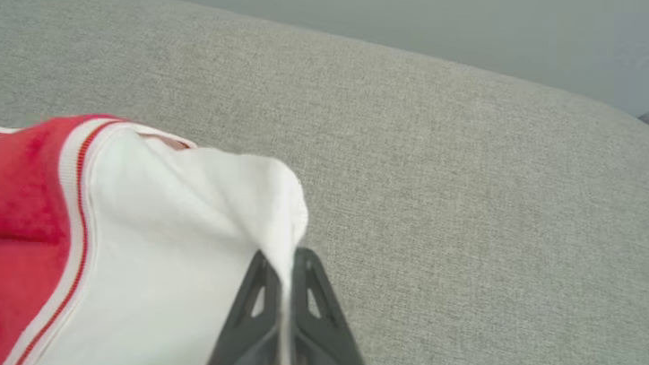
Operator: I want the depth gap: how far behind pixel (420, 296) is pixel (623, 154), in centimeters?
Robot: 10.3
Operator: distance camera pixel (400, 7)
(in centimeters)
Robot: 51.7
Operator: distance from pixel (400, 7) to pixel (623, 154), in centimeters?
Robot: 28.5
